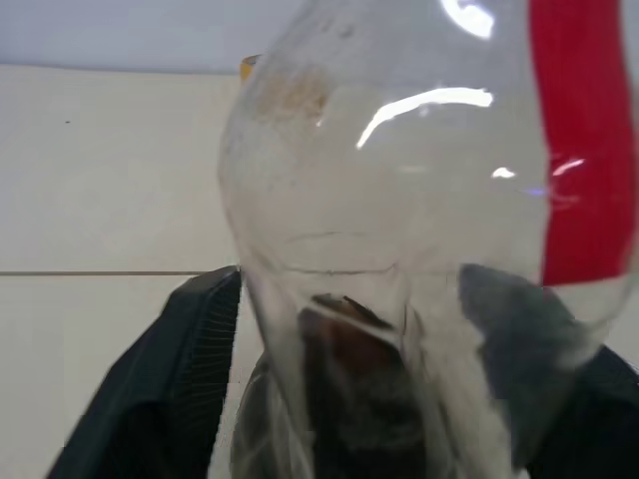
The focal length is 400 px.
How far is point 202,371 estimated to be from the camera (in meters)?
0.07

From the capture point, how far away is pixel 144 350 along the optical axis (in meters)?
0.07

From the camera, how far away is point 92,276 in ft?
0.60

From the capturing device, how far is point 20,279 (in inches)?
6.97
